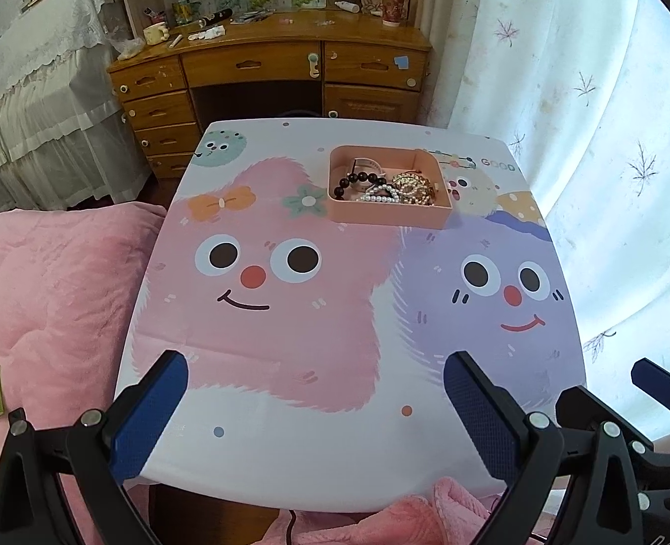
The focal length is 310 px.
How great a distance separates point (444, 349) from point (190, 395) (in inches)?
12.35

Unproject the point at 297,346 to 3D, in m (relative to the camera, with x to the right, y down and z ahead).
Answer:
(-0.044, 0.087, 0.349)

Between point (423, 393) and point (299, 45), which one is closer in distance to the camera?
point (423, 393)

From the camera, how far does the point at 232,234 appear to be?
0.425 m

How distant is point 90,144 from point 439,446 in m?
1.496

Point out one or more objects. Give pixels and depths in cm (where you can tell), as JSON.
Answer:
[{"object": "wooden desk", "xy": [264, 61], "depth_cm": 80.8}, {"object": "white pearl string", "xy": [380, 195]}, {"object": "small table", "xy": [314, 451], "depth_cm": 29.1}, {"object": "pink tray", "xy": [437, 181], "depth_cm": 44.8}, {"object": "dark bead bracelet", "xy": [363, 176]}, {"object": "pink quilted bed", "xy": [27, 289]}]

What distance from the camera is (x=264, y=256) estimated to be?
0.409 m

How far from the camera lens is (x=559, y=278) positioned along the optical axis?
0.408 m

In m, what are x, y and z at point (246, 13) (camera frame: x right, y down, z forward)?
(-0.352, -1.106, 0.905)

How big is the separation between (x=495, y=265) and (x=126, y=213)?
791mm

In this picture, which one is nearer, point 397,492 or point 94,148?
point 397,492

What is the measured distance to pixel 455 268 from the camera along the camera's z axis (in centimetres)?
41.0

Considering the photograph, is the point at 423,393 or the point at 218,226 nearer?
the point at 423,393

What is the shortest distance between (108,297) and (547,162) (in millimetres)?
933

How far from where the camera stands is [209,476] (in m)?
0.266

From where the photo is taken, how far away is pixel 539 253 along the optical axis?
431mm

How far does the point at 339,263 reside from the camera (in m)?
0.407

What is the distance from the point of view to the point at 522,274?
0.409 m
